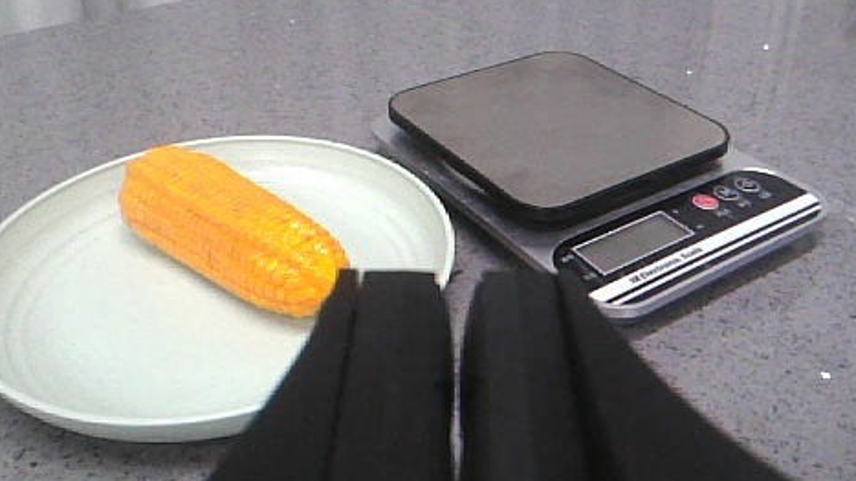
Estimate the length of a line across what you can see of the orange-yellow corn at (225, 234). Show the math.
Actual size ≈ 4.4 cm
Edge pixels: (202, 273), (257, 184)
Size in pixels = sqrt((257 - 202)^2 + (273 - 184)^2) = 105 px
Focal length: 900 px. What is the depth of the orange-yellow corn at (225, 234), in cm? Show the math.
Depth = focal length * actual size / size in pixels = 900 * 4.4 / 105 = 37.7 cm
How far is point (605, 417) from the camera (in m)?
0.08
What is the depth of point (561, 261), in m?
0.39
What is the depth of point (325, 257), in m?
0.35
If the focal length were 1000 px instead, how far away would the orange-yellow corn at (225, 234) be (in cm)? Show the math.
Depth = focal length * actual size / size in pixels = 1000 * 4.4 / 105 = 41.9 cm
